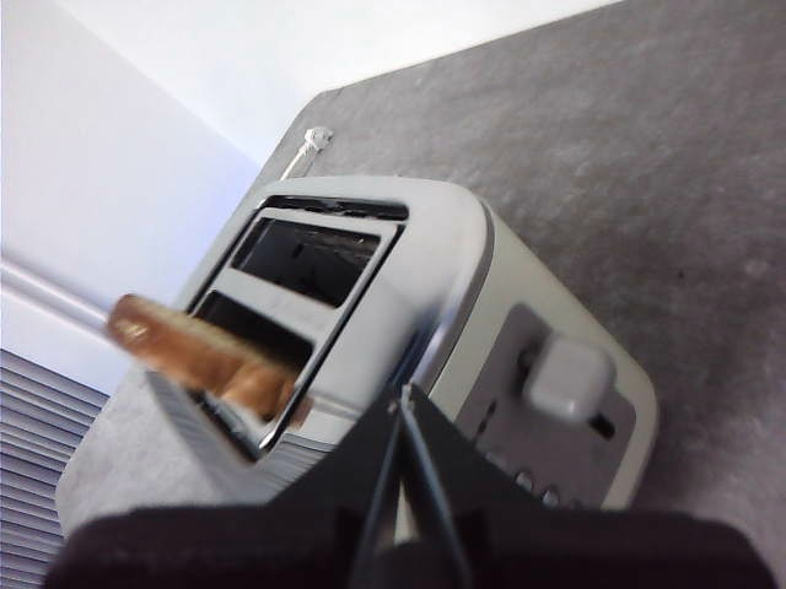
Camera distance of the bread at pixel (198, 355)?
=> Approximately 22.5 centimeters
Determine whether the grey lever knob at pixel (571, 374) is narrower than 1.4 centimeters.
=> No
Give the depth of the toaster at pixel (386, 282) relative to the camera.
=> Approximately 21.3 centimeters
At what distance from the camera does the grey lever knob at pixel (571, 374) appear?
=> Approximately 19.5 centimeters
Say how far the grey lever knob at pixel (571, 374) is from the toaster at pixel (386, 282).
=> Approximately 7.6 centimeters
